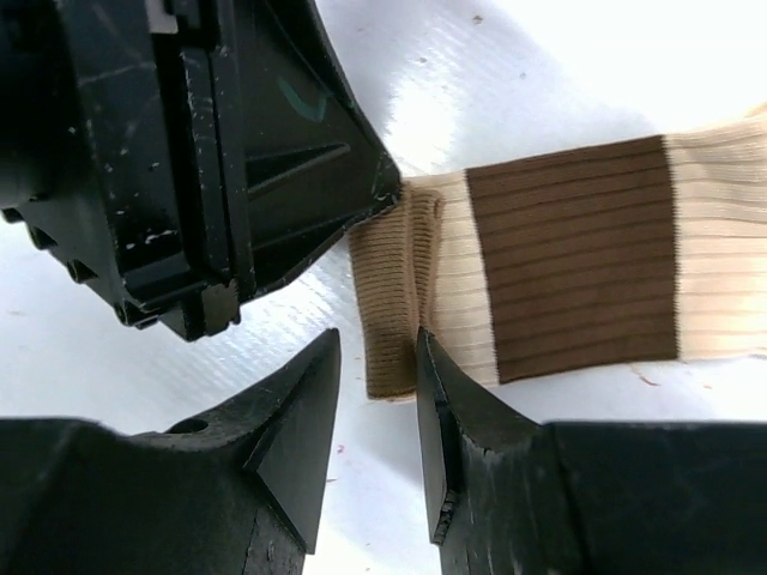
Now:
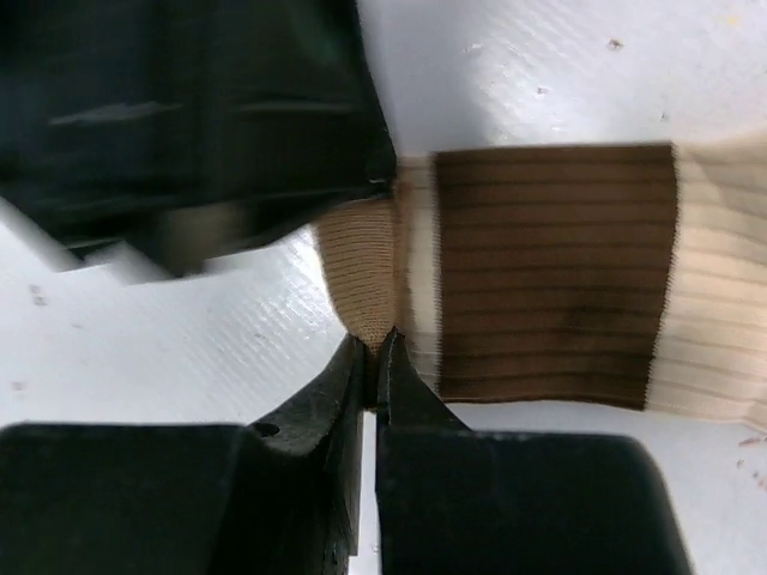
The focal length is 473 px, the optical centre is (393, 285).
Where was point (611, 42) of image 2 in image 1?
[475, 18]
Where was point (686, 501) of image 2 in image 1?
[579, 393]
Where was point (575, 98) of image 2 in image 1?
[450, 64]
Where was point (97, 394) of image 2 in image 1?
[39, 378]
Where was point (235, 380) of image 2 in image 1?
[177, 344]
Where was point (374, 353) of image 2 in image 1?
on the gripper
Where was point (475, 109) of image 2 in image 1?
[370, 79]
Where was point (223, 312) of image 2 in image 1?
hidden
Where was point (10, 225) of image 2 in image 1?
out of view
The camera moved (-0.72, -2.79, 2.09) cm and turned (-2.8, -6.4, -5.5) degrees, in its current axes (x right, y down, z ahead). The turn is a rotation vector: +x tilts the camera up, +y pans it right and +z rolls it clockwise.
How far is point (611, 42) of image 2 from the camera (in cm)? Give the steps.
Match in image 1: (475, 18)
Lens distortion: small
Corrected for the turn = (475, 18) rotated by (2.8, 6.4, 5.5) degrees = (562, -10)
Shift in y = -10 - 42 = -52 px
Pixels from centre = -10 - 285 = -295 px
Depth = (focal length · move down - pixels from centre · move ahead) / shift = (473 · (-2.79) - (-295) · 2.09) / (-52) = (-1319.67 - (-616.55)) / (-52) = -703.12 / (-52) = 13.5 cm
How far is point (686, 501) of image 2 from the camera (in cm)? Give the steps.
Match in image 1: (579, 393)
Lens distortion: small
Corrected for the turn = (579, 393) rotated by (2.8, 6.4, 5.5) degrees = (630, 394)
Shift in y = 394 - 501 = -107 px
Pixels from centre = 394 - 285 = 109 px
Depth = (focal length · move down - pixels from centre · move ahead) / shift = (473 · (-2.79) - 109 · 2.09) / (-107) = (-1319.67 - 227.81) / (-107) = -1547.48 / (-107) = 14.5 cm
